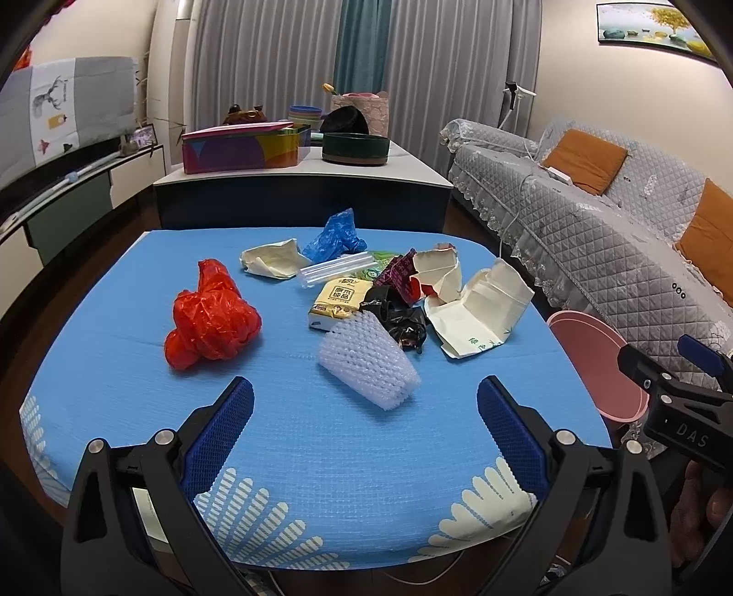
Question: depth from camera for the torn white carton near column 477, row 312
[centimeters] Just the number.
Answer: 33.4

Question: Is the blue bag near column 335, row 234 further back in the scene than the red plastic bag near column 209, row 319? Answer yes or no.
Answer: yes

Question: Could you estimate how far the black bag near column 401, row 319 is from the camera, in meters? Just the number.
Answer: 0.285

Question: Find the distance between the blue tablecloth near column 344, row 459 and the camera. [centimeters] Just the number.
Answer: 18.8

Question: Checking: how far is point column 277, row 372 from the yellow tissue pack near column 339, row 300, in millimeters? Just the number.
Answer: 99

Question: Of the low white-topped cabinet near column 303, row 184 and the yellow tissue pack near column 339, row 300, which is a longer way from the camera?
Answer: low white-topped cabinet

